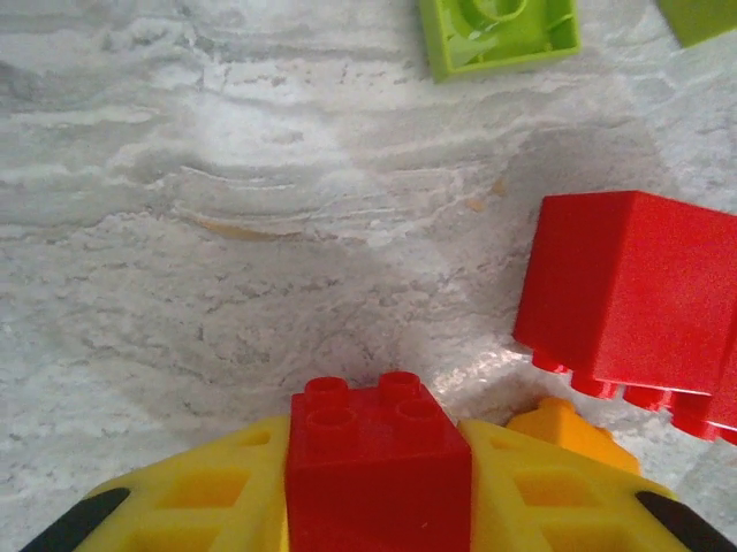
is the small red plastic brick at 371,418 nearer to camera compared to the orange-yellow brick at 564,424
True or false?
true

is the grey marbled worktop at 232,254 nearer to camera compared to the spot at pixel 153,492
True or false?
false

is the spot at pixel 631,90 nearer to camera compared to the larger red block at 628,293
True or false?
false

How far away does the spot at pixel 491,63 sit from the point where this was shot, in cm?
roughly 9.4cm

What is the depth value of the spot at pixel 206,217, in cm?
roughly 10.0cm

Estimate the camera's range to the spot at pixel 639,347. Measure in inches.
roughly 3.6in

